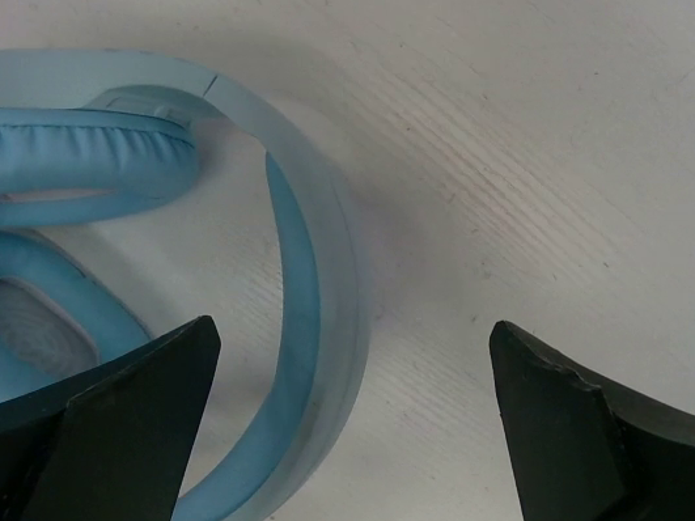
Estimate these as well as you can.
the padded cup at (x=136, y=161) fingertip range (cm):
10.1
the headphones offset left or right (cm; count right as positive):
-9.3
